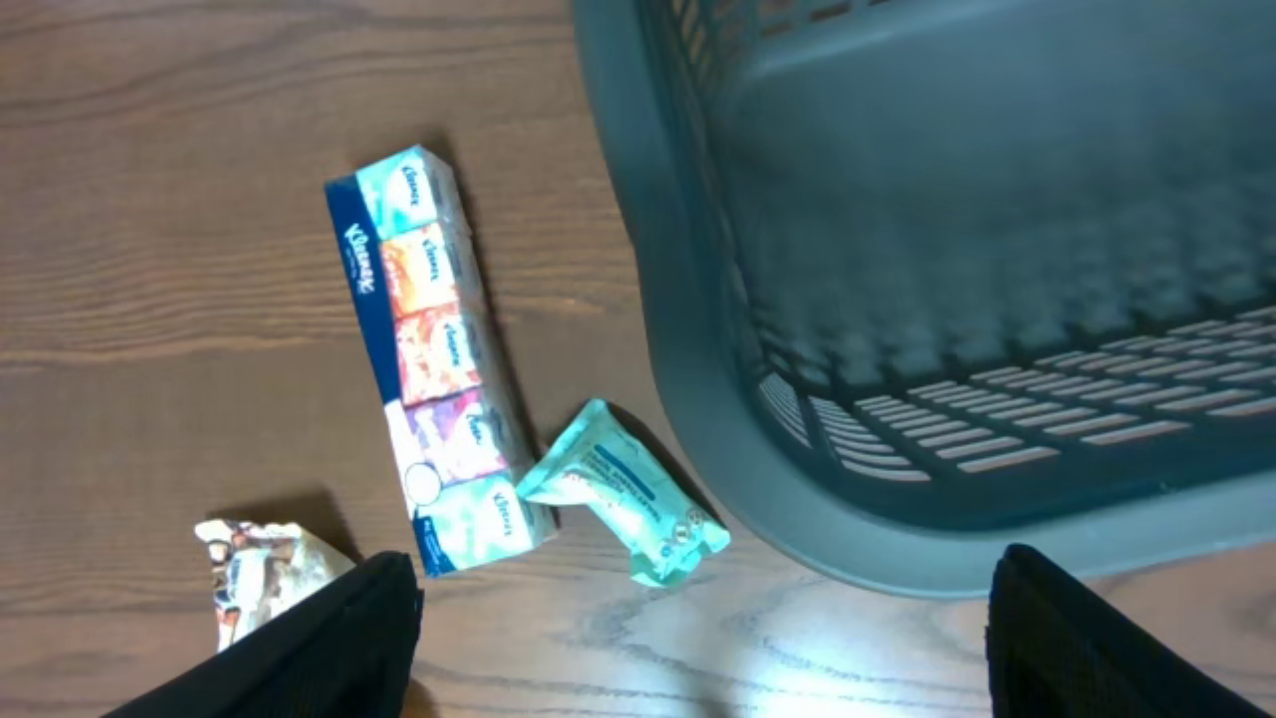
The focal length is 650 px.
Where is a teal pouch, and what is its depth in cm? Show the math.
Pixel: (601, 471)
Edges: (556, 441), (684, 577)
Apparent size = √((684 − 556)² + (577 − 441)²) = 187 px
Real size ≈ 11.8 cm
Distance from the camera = focal length × real size ÷ apparent size = 650 × 11.8 ÷ 187 = 41.0 cm
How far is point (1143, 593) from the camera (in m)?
0.399
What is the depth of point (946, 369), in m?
0.387
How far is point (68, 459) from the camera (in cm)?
50.3
